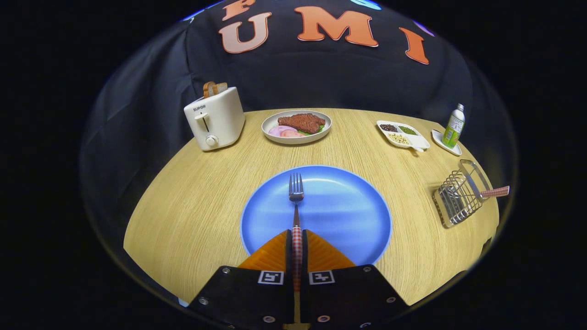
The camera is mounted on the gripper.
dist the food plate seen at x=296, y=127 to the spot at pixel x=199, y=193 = 31.8cm
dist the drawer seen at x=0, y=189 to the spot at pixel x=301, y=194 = no drawer visible
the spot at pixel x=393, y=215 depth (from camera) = 19.6cm
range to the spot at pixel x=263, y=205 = 22.2cm
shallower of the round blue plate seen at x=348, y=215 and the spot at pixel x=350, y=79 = the round blue plate seen at x=348, y=215
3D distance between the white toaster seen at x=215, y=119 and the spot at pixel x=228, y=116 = 3.6cm
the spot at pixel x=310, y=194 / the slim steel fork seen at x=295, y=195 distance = 3.7cm
